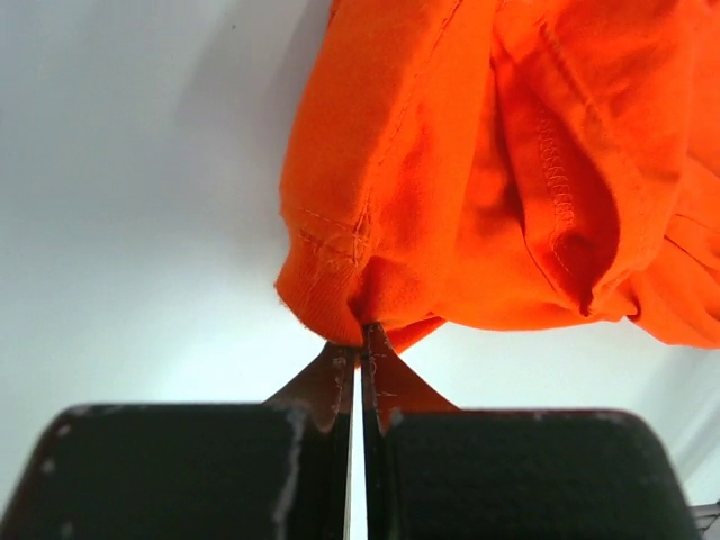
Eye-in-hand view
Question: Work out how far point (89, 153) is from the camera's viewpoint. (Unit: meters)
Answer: 0.129m

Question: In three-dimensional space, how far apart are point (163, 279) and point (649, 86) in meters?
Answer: 0.178m

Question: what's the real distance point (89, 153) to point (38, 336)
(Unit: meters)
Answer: 0.064m

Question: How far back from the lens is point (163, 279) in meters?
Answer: 0.154m

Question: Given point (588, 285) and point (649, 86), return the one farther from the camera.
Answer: point (588, 285)

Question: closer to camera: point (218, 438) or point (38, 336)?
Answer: point (218, 438)

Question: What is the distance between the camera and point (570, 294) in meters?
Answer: 0.173m

